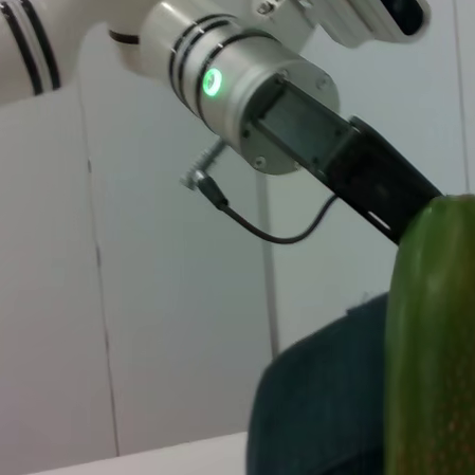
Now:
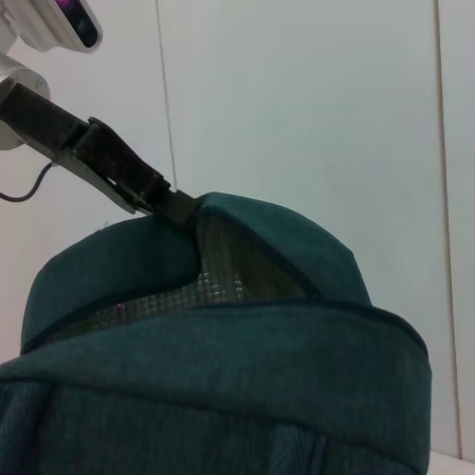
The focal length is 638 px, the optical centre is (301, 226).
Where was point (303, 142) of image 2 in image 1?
out of view
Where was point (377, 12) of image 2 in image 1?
out of view
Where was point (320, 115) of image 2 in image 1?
out of view
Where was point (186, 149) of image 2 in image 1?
out of view
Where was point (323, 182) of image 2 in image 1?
out of view
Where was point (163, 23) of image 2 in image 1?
[472, 31]
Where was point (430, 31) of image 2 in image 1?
out of view
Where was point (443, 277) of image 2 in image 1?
out of view
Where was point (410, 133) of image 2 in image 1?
out of view
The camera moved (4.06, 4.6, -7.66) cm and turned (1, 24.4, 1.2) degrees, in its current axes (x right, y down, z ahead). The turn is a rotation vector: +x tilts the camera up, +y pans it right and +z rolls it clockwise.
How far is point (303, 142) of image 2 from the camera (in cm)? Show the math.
In image 1: out of view, so can't triangulate
Depth ≈ 57.2 cm
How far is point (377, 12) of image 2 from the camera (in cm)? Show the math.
In image 1: out of view, so can't triangulate
Depth ≈ 49.7 cm
